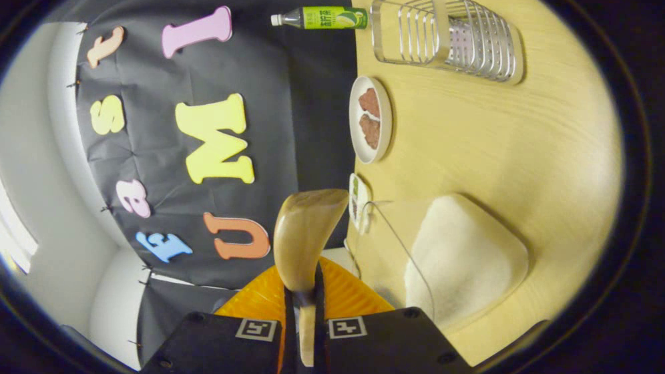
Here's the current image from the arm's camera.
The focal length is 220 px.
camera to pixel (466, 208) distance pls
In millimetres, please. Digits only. 195
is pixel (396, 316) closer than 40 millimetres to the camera No
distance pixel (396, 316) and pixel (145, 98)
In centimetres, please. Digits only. 102
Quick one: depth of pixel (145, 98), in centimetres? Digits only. 54
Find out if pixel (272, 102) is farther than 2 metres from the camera No
